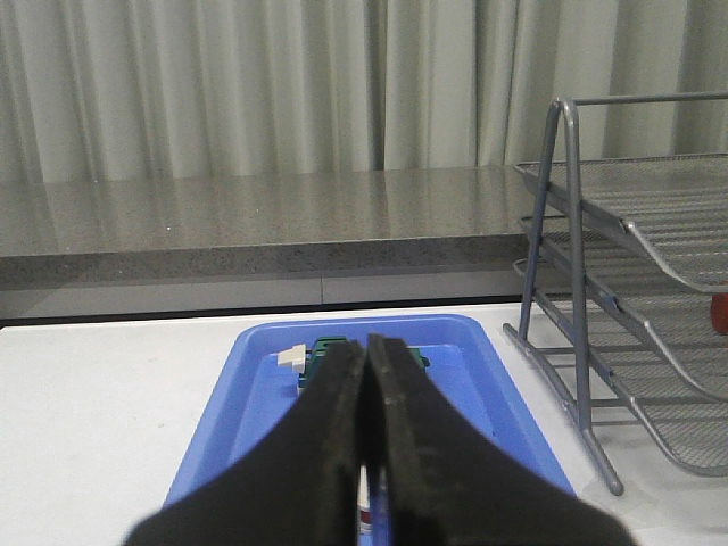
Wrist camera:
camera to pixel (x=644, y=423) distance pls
About 14.6 inches
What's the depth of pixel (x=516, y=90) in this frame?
About 48.2 inches
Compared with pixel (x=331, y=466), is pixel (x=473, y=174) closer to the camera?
No
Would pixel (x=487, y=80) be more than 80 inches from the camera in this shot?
No
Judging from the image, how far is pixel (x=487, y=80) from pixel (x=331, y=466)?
About 49.1 inches
